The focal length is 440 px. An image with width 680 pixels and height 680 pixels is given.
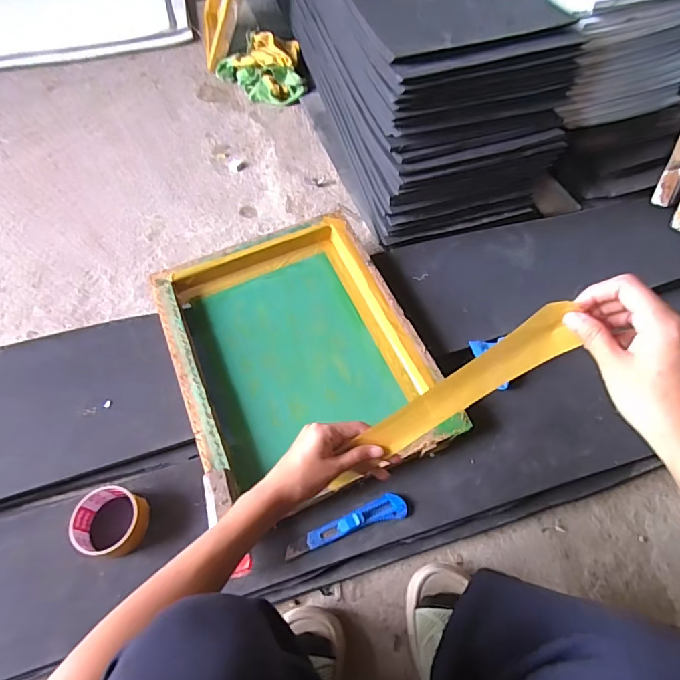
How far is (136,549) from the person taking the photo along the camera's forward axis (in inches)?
23.46

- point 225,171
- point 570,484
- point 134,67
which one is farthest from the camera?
point 134,67

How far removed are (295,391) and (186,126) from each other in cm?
86.9

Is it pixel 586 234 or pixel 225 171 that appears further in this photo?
pixel 225 171

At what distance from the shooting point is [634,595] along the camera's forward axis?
0.573 meters

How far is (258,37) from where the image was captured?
48.56 inches

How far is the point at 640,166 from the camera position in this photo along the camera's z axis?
86.5cm

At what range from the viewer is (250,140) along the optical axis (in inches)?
44.66

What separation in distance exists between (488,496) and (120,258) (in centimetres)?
83.0

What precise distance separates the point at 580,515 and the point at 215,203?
3.012 feet

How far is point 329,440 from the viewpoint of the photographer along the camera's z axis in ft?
1.377

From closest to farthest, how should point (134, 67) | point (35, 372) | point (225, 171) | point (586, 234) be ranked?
point (35, 372) < point (586, 234) < point (225, 171) < point (134, 67)

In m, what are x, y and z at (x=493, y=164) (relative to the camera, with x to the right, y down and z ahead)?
(0.259, -0.297, 0.752)

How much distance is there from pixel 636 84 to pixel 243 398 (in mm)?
967

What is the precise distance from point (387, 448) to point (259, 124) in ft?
3.365

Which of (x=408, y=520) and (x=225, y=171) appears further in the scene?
(x=225, y=171)

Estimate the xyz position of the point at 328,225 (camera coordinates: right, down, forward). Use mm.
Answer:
(-21, -210, 819)

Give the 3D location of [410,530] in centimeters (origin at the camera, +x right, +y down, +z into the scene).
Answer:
(9.4, 25.3, 59.0)

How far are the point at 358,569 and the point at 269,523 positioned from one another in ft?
0.869

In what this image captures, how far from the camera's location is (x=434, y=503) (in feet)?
1.986

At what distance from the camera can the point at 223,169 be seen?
3.521 feet

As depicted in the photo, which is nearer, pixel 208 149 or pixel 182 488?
pixel 182 488

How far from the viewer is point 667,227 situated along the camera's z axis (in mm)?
841
